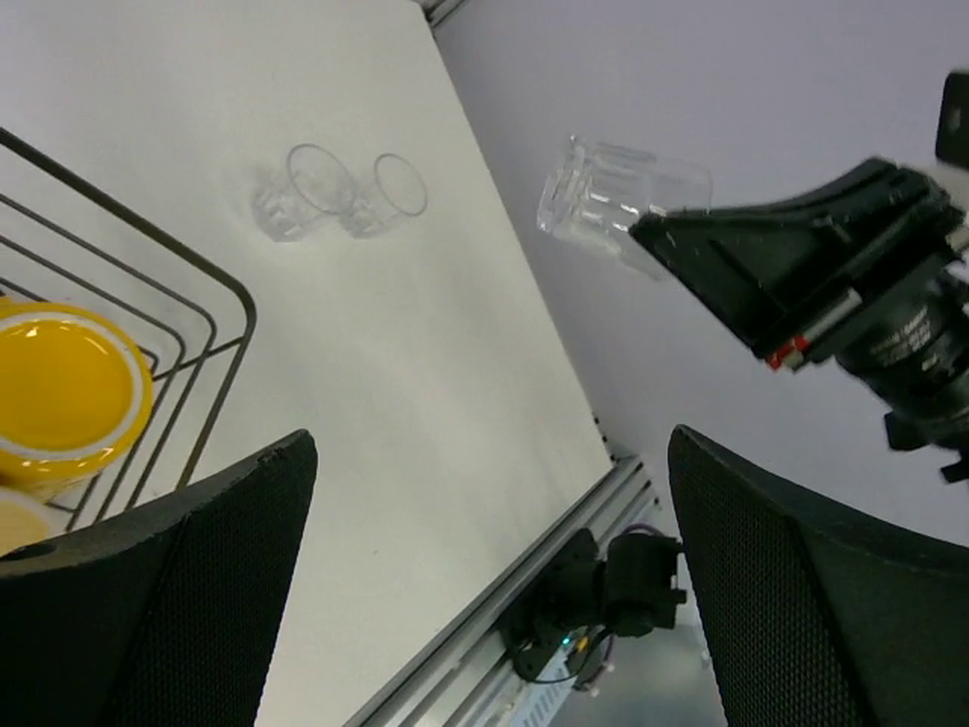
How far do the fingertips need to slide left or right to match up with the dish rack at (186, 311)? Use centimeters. 22 centimeters to the left.
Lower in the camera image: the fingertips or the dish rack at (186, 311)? The fingertips.
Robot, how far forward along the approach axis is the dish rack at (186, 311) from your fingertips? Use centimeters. 23 centimeters.
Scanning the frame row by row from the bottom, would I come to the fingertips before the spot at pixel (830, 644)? No.
